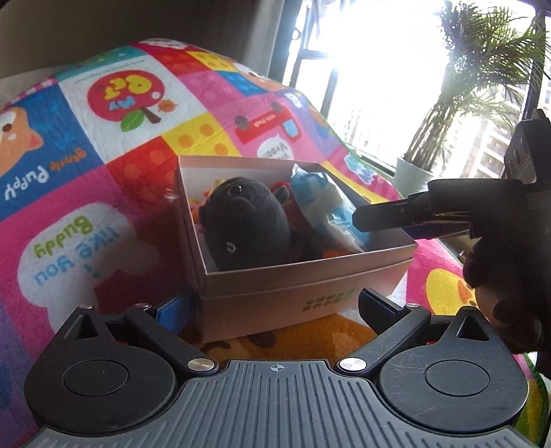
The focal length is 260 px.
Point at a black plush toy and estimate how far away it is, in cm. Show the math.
Position in the image: (243, 220)
Edges: (201, 225), (287, 220)
Size in the image = sqrt((287 - 201)**2 + (225 - 220)**2) = 86 px
True size ~ 6.6 cm
Distance from the camera = focal length * true size / size in the image = 260 * 6.6 / 86 = 20.0 cm
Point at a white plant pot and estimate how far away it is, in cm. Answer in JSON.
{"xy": [410, 179], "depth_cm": 163.4}
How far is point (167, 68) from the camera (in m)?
0.380
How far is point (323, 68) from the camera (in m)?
2.587
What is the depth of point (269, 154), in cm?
44.7
